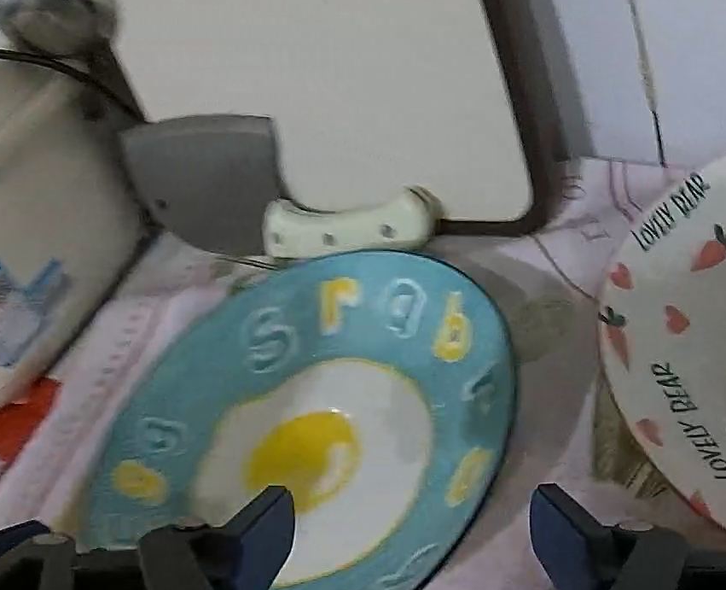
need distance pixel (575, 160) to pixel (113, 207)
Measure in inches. around 12.9 inches
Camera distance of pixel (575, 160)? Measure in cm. around 31.1 centimetres
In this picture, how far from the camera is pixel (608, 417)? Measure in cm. around 21.5 centimetres
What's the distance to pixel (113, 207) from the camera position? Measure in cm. around 45.0 centimetres
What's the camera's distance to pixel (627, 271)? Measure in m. around 0.221 metres
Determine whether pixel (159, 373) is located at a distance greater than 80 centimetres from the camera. no
